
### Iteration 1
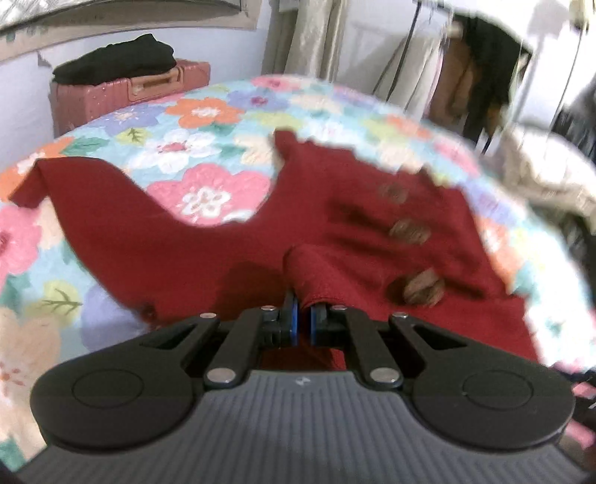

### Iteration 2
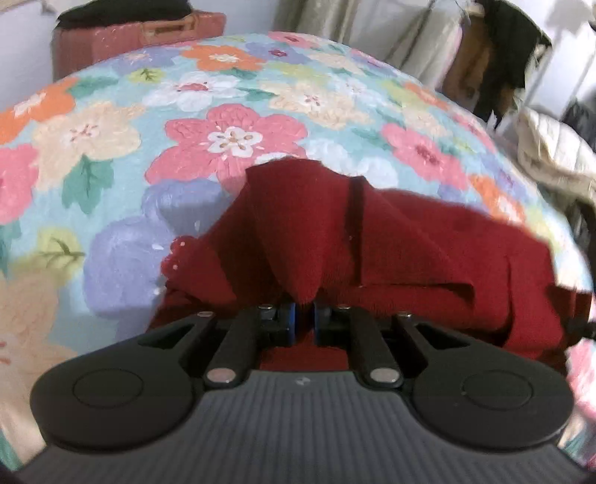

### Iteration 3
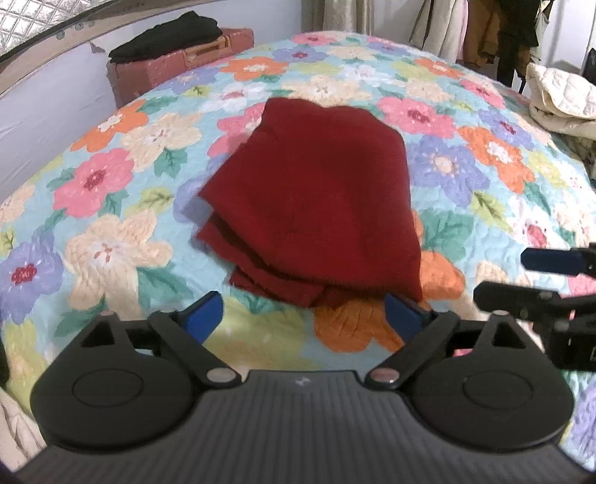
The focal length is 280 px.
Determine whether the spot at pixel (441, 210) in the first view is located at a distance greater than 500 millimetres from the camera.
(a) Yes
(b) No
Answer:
(b) No
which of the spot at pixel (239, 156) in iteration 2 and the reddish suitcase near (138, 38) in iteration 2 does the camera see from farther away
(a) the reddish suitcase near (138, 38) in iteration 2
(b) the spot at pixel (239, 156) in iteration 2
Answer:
(a) the reddish suitcase near (138, 38) in iteration 2
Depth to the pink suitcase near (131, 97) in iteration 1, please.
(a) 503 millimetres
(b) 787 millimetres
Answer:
(a) 503 millimetres
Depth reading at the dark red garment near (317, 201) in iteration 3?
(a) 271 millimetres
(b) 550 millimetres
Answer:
(a) 271 millimetres
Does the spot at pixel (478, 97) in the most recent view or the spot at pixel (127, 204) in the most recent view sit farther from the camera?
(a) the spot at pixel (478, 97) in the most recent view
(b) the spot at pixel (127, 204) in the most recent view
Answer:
(a) the spot at pixel (478, 97) in the most recent view
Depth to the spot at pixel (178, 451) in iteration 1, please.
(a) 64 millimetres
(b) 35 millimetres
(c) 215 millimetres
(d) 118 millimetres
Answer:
(b) 35 millimetres
